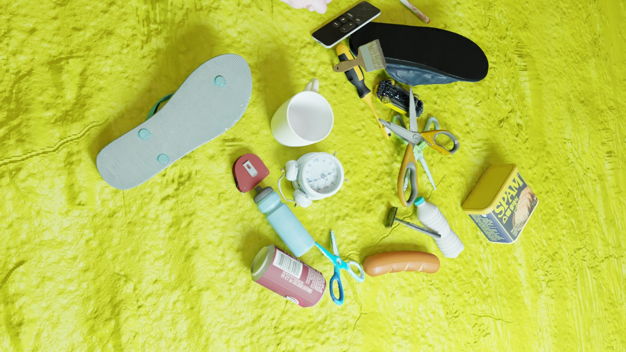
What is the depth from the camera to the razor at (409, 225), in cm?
83.8
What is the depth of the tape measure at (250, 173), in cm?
72.2
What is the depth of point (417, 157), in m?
0.871
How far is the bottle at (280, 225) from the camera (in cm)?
72.1
